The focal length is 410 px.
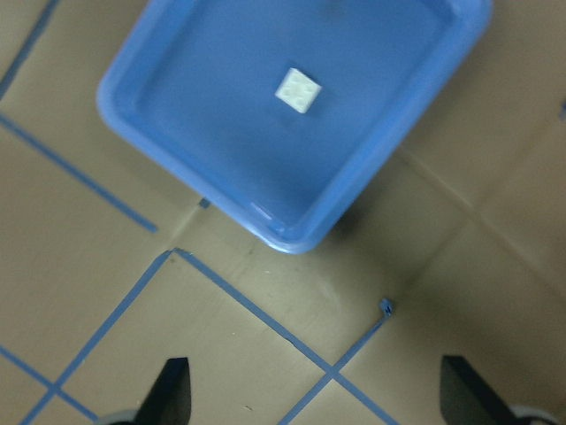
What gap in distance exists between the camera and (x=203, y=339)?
49.2cm

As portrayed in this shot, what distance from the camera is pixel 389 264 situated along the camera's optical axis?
46.4 cm

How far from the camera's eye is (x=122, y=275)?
1.538 feet

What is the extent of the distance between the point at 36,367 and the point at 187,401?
0.472m

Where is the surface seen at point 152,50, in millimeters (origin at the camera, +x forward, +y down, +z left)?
(402, -156, 134)

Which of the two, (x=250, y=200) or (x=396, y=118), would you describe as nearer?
(x=396, y=118)

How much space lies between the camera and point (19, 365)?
49.7cm

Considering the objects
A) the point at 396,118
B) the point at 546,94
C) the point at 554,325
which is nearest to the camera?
the point at 396,118

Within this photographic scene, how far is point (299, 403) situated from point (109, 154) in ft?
1.198

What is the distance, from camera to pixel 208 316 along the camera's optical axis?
1.588ft

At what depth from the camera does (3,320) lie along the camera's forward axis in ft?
1.578

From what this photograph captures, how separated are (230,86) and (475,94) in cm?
24.6

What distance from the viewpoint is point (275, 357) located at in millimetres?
497

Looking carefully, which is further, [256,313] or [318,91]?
[256,313]

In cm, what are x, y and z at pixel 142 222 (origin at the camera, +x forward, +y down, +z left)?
(45.3, 1.2, 16.1)

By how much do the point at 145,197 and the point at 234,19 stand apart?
204 mm

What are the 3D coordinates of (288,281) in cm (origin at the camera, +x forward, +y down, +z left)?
(47.2, 7.9, 0.2)

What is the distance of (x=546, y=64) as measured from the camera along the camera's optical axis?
40.6 cm

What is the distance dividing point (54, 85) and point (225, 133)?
0.572 ft

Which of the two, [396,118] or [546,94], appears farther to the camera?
[546,94]

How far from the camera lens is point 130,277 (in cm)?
47.0

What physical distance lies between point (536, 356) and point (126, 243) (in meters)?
0.488

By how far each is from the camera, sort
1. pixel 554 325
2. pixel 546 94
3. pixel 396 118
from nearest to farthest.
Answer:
1. pixel 396 118
2. pixel 546 94
3. pixel 554 325
